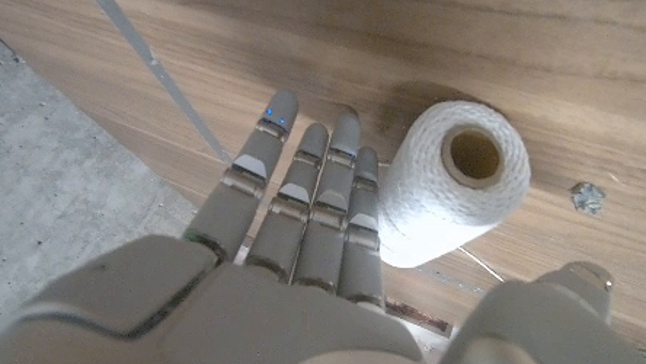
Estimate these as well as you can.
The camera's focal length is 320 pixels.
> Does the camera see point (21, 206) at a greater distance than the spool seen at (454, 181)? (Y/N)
Y
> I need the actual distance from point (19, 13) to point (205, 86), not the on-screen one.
Around 160mm.
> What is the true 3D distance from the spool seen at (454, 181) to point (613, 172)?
Roughly 73mm in a straight line.
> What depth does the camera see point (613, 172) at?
Maybe 128mm.
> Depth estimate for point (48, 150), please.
I'd estimate 396mm.
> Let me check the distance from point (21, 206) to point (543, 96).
Just about 506mm.
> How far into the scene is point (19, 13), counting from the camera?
Around 259mm.
